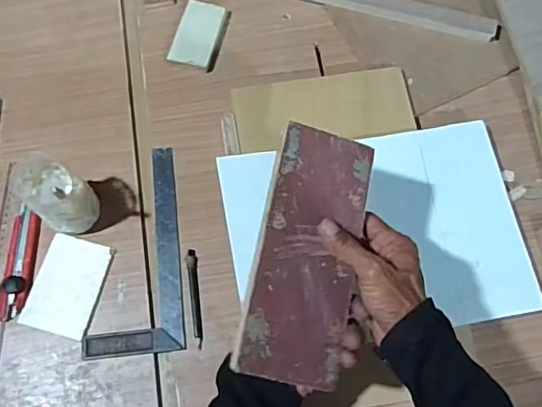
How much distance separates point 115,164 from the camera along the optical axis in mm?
667

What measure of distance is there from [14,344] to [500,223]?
0.576 metres

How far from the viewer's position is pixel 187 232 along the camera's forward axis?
63.5 centimetres

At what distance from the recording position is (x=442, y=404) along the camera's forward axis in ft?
1.301

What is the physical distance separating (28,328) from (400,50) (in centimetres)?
57.3

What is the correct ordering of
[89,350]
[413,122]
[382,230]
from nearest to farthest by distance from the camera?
1. [382,230]
2. [89,350]
3. [413,122]

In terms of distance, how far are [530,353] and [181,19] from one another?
1.996 ft

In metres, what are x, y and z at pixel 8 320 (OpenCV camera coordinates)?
(-0.299, 0.133, 0.593)

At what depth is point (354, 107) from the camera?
0.674 metres

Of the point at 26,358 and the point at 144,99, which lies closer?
the point at 26,358

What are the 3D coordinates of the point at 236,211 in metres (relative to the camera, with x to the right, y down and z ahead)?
(-0.040, 0.009, 0.617)

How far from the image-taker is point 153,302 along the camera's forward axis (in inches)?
23.89

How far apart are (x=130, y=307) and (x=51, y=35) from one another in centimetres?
40.5

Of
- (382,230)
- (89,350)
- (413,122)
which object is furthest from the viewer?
(413,122)

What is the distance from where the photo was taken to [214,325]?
0.597 meters

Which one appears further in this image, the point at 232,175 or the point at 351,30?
the point at 351,30

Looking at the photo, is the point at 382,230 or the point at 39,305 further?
the point at 39,305

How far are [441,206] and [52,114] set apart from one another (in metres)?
0.506

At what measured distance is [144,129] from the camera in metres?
0.683

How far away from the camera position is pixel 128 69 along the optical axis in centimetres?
71.1

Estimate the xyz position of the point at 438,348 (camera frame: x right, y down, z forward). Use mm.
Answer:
(127, 110, 404)

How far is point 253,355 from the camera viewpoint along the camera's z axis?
416mm

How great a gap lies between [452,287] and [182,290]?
30.8 centimetres
